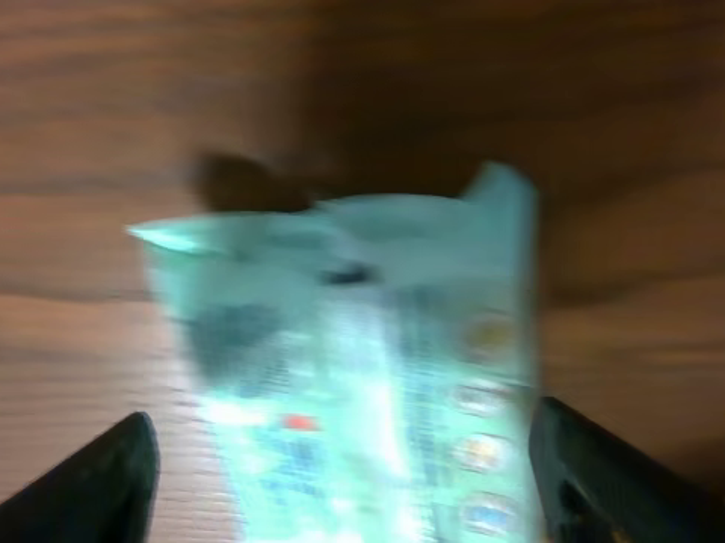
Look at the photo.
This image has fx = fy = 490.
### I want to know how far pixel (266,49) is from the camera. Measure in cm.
10.9cm

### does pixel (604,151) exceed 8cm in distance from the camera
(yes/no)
yes

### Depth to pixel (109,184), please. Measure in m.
0.119m

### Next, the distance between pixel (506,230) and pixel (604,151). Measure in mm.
28mm

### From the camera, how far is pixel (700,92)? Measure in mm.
110mm

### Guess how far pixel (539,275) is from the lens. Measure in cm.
12.3cm

